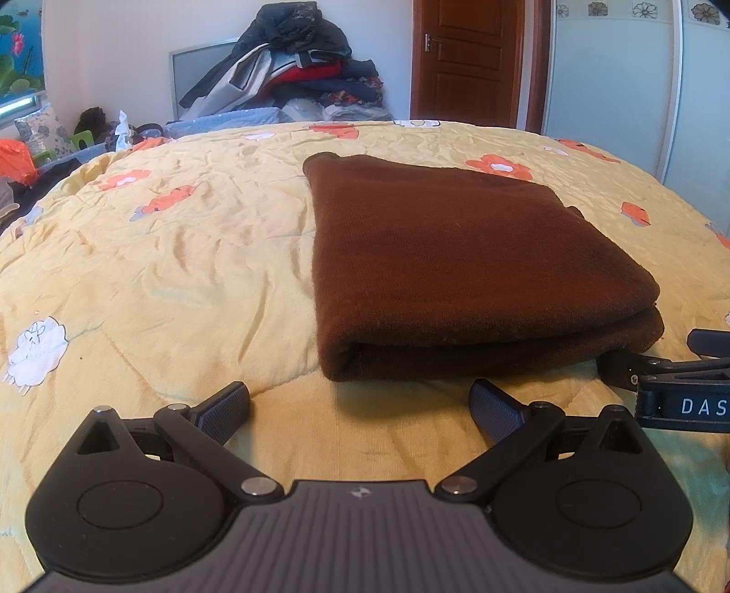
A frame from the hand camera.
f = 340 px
For this image, determine the depth of the point at x=118, y=452. Use a full sentence. -> Relative to the camera, the point at x=118, y=452 sits at a depth of 0.061 metres.
For this image, determine the depth of the point at x=70, y=235. Use a full sentence. -> Relative to the camera, the point at x=70, y=235 sits at a depth of 0.279 metres.
For this image, determine the depth of the point at x=407, y=142. Use a full sentence. -> Relative to the camera, the point at x=407, y=142 sits at a depth of 0.513 metres.
For this image, determine the depth of the point at x=254, y=436. Use a full sentence. -> Relative to the camera, the point at x=254, y=436 sits at a depth of 0.129 metres.
For this image, determine the depth of the point at x=225, y=140. Use a full sentence. -> Relative to the camera, the point at x=225, y=140 sits at a depth of 0.552 metres.
